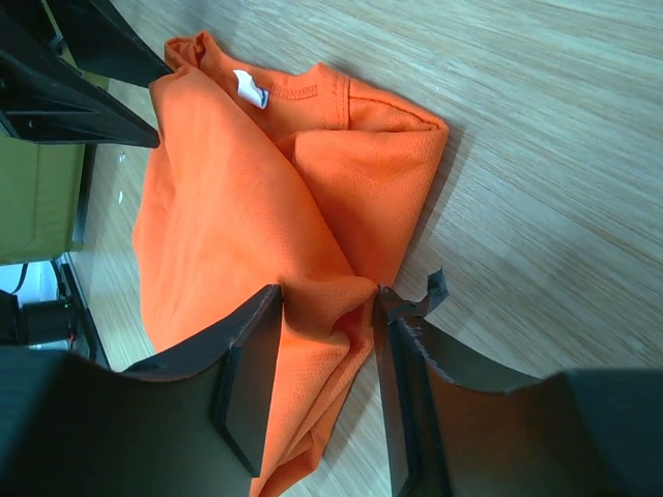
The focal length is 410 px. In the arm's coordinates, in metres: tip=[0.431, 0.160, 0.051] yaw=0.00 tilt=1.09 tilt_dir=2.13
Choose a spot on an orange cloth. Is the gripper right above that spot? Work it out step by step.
Orange cloth: pixel (297, 194)
Where the gripper would land: (325, 296)
Error right in the image ≈ -0.020 m
Error up in the image ≈ 0.040 m
Image right, in the arm's axes = (cos(yaw), sin(yaw)) = (cos(0.00), sin(0.00)) = (1.000, 0.000)
Image up, in the arm's axes = (-sin(yaw), cos(yaw)) = (0.000, 1.000)
Move = error right × image right + error up × image up = -0.020 × (1.000, 0.000) + 0.040 × (0.000, 1.000) = (-0.020, 0.040) m
New position = tip + move = (0.431, 0.160) + (-0.020, 0.040) = (0.411, 0.200) m
Length of the move = √((-0.020)² + 0.040²) = 0.045 m
Lined up (within 0.02 m)? 0.045 ≥ 0.02, so no
